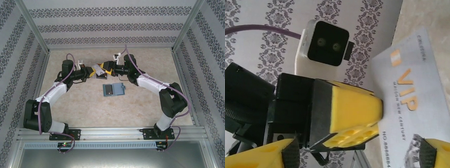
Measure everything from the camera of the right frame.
Compared with the fingertips, the silver VIP credit card @ (x=415, y=111) sits off to the side by 3.6 cm right.
To be level with the silver VIP credit card @ (x=415, y=111), the gripper must still advance 3.7 cm.
